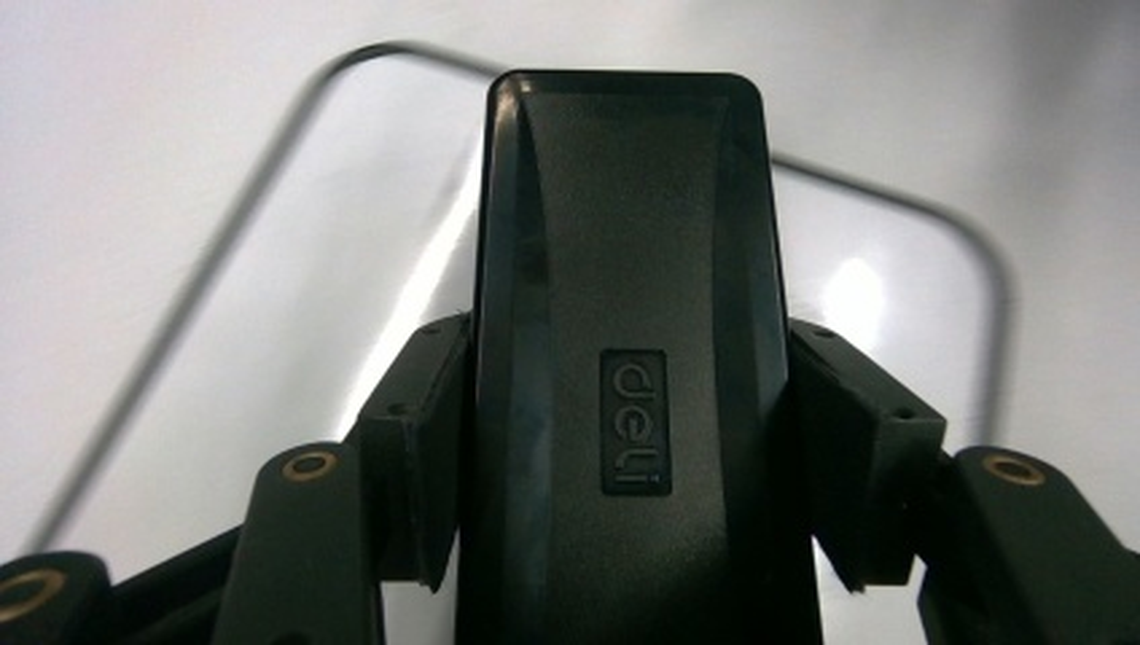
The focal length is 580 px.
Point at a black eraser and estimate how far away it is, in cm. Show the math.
Location: (619, 350)
Edges: (477, 355), (787, 359)
Size in the image = √((787 - 477)² + (359 - 355)²) = 310 px
Actual size ≈ 4.2 cm
Depth = focal length · actual size / size in the image = 580 · 4.2 / 310 = 7.9 cm
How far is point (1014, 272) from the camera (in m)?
0.125
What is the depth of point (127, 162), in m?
0.136
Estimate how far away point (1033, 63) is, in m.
0.143
